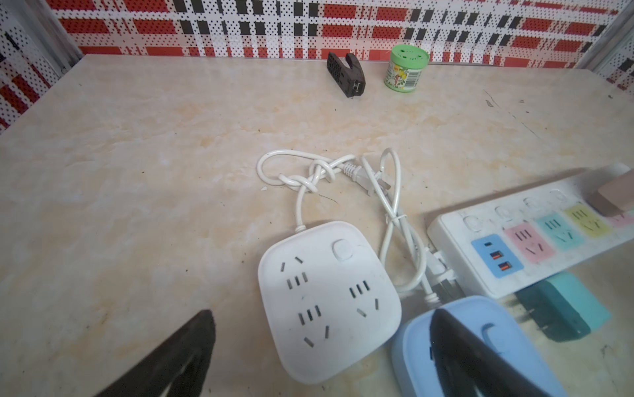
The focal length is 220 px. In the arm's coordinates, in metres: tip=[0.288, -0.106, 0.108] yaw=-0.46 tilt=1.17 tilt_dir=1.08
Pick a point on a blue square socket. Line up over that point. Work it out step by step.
Blue square socket: pixel (411, 346)
Spot straight below the gripper: (312, 351)
Offset right in the picture ≈ 0.069 m
Offset up in the picture ≈ 0.003 m
Picture right, in the arm's axes = (cos(yaw), sin(yaw)) = (cos(-0.46), sin(-0.46)) = (0.896, -0.444)
Picture up, in the arm's axes = (-sin(yaw), cos(yaw)) = (0.444, 0.896)
Move = offset right × picture right + offset up × picture up = 0.069 × (0.896, -0.444) + 0.003 × (0.444, 0.896) = (0.063, -0.028) m
Target = tip + move = (0.288, -0.106) + (0.063, -0.028) = (0.351, -0.134) m
Distance to move = √(0.063² + (-0.028)²) = 0.069 m
Lined up already (within 0.02 m)? 0.069 ≥ 0.02, so no
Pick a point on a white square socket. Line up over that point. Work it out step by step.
White square socket: pixel (326, 298)
Spot straight below the gripper: (312, 351)
Offset right in the picture ≈ 0.010 m
Offset up in the picture ≈ 0.031 m
Picture right, in the arm's axes = (cos(yaw), sin(yaw)) = (cos(-0.46), sin(-0.46)) = (0.896, -0.444)
Picture up, in the arm's axes = (-sin(yaw), cos(yaw)) = (0.444, 0.896)
Move = offset right × picture right + offset up × picture up = 0.010 × (0.896, -0.444) + 0.031 × (0.444, 0.896) = (0.023, 0.023) m
Target = tip + move = (0.288, -0.106) + (0.023, 0.023) = (0.311, -0.083) m
Distance to move = √(0.023² + 0.023²) = 0.033 m
Lined up already (within 0.02 m)? 0.033 ≥ 0.02, so no
